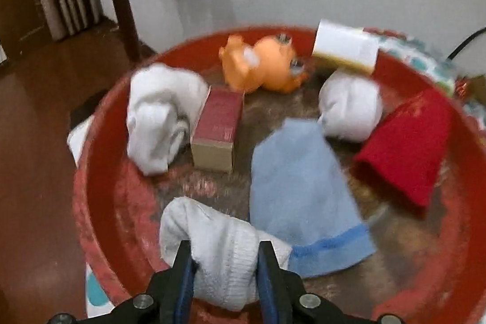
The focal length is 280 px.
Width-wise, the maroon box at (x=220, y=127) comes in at 3 cm.
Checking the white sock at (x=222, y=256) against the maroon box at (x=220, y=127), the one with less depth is the white sock.
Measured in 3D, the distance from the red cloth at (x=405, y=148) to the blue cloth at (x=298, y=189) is 9 cm.
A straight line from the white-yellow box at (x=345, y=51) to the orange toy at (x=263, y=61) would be 7 cm long.
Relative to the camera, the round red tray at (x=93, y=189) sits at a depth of 15 cm.
